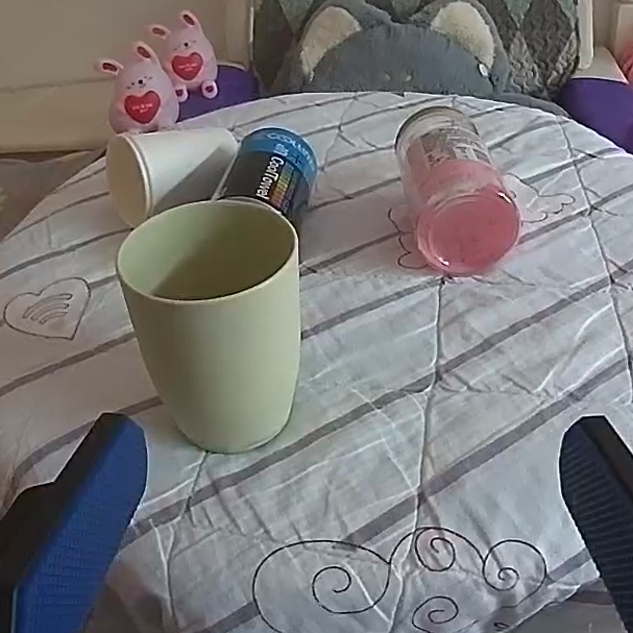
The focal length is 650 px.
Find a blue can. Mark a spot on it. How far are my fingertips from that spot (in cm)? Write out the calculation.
Where the fingertips would meet: at (356, 436), depth ≈ 12.9 cm
Blue can: at (271, 179), depth ≈ 41.6 cm
Forward = object depth − fingertip depth = 41.6 − 12.9 = 28.7 cm
Right of the fingertips ≈ -5.3 cm
Down from the fingertips ≈ -8.8 cm
Straight-line distance = √(forward² + right² + down²) = √(28.7² + (-5.3)² + (-8.8)²) = 30.5 cm
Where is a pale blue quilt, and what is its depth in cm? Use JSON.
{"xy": [466, 378], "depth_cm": 33.4}
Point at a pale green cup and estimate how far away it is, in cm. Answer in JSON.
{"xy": [211, 321], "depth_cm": 24.6}
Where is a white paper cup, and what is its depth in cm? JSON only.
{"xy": [165, 169], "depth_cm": 46.1}
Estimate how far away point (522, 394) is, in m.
0.319
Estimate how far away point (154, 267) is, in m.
0.286
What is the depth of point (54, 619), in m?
0.073
